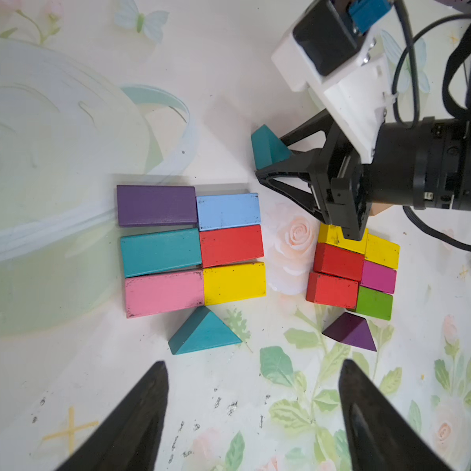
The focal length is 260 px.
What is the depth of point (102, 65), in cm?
21.3
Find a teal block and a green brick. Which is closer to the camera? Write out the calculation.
Teal block: pixel (156, 252), depth ≈ 20.9 cm
Green brick: pixel (373, 301), depth ≈ 31.5 cm
Comparison: 20.9 < 31.5
Closer to the camera: teal block
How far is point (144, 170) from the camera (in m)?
0.223
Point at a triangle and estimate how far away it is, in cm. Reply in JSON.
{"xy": [203, 332], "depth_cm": 21.0}
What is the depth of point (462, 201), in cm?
17.9
